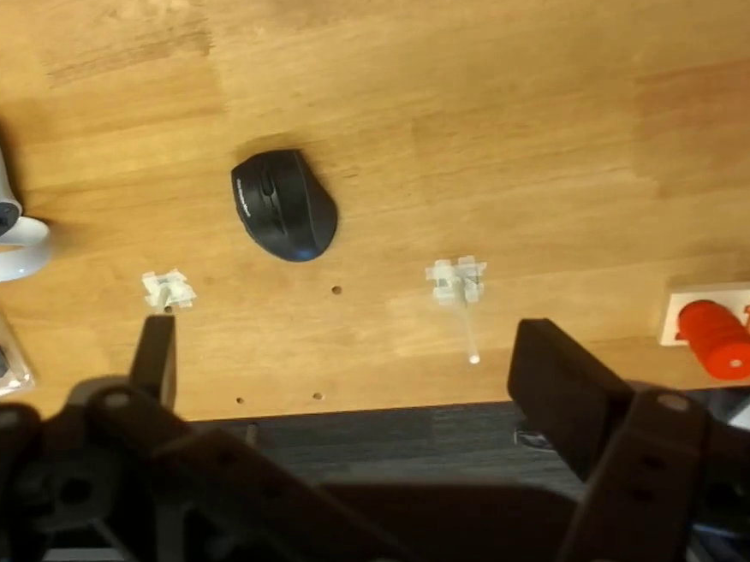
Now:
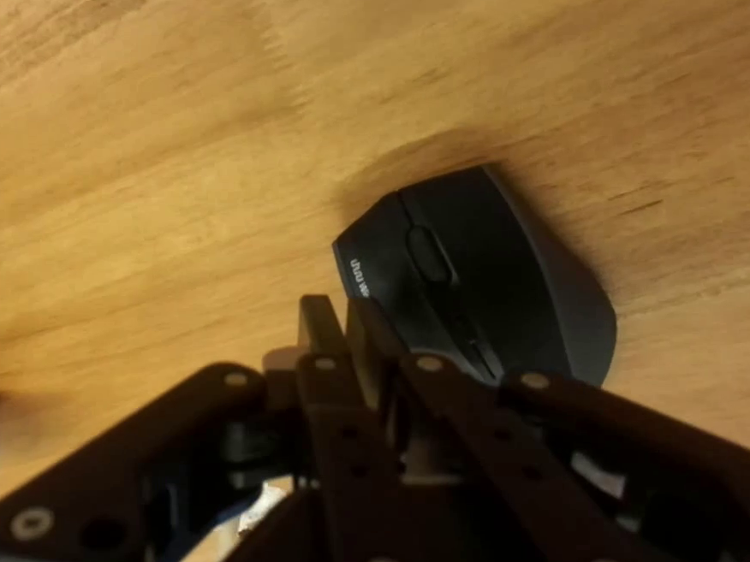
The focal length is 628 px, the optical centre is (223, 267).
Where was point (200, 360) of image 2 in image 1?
[160, 216]
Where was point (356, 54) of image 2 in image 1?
[251, 96]
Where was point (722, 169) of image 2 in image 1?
[378, 166]
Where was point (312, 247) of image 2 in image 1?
[221, 170]
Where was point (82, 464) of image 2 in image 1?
on the gripper
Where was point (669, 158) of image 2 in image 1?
[361, 159]
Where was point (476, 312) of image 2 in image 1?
[280, 207]
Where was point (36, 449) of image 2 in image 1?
[64, 253]
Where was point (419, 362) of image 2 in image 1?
on the gripper
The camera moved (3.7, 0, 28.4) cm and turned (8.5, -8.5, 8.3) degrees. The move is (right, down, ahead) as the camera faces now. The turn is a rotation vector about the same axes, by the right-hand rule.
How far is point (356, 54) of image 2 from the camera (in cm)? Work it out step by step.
Same point in image 1: (251, 96)
Lens distortion: small
Corrected for the turn = (251, 96) rotated by (-8.5, 8.5, -8.3) degrees = (325, 182)
Parallax in y = 182 - 54 = 128 px
Pixels from centre = 182 - 267 = -85 px
Depth = (focal length * move down - pixels from centre * move ahead) / parallax = (628 * 0 - (-85) * 28.4) / 128 = (0 - (-2414)) / 128 = 2414 / 128 = 18.9 cm
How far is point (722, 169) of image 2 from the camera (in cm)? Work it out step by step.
Same point in image 1: (378, 166)
Lens distortion: small
Corrected for the turn = (378, 166) rotated by (-8.5, 8.5, -8.3) degrees = (468, 229)
Parallax in x = 468 - 722 = -254 px
Pixels from centre = 468 - 223 = 245 px
Depth = (focal length * move right - pixels from centre * move ahead) / parallax = (628 * 3.7 - 245 * 28.4) / (-254) = (2323.6 - 6958) / (-254) = -4634.4 / (-254) = 18.2 cm
